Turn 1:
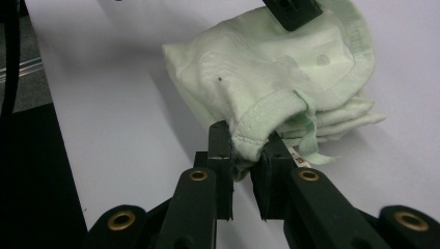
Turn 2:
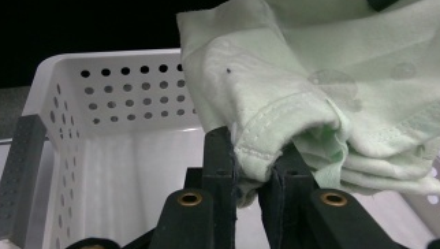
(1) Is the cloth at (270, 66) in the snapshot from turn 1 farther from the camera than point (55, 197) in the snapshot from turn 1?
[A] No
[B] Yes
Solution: A
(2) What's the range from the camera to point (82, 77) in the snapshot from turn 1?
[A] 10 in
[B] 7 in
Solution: B
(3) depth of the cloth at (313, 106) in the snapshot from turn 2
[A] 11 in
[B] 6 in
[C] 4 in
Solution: C
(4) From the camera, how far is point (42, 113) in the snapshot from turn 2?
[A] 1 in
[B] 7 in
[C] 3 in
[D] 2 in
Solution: B
